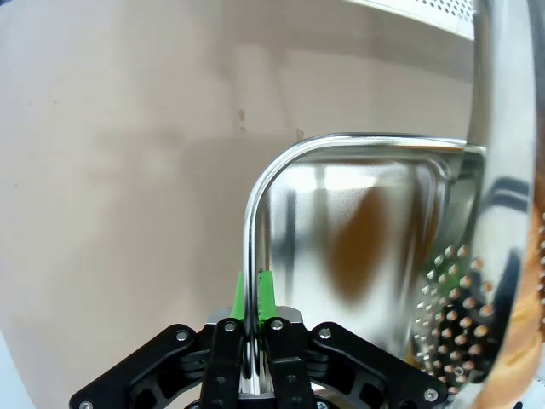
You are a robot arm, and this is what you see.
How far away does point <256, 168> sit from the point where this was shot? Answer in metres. Roughly 0.286 metres from the viewpoint.
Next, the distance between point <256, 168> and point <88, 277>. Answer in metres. Somewhere around 0.202 metres.
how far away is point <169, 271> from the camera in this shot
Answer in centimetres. That's 28.5 centimetres.
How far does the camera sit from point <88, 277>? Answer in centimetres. Estimated at 26.9 centimetres.
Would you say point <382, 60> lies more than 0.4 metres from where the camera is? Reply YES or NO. NO
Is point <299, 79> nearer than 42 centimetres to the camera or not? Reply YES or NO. YES
